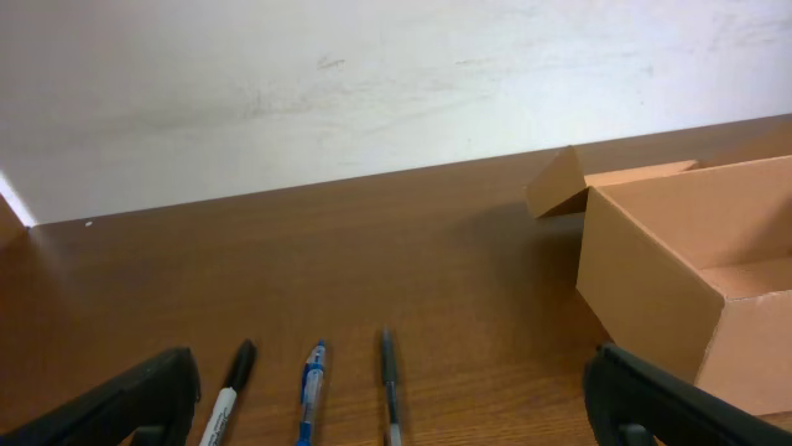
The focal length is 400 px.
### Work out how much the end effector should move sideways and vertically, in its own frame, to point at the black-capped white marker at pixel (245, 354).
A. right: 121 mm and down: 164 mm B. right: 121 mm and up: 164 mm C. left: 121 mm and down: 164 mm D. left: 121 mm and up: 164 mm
C. left: 121 mm and down: 164 mm

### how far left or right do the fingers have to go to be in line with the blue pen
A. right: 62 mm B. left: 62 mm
B. left: 62 mm

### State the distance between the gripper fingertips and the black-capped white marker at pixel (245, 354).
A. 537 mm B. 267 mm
B. 267 mm

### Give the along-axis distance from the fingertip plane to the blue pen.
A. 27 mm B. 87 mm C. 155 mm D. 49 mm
C. 155 mm

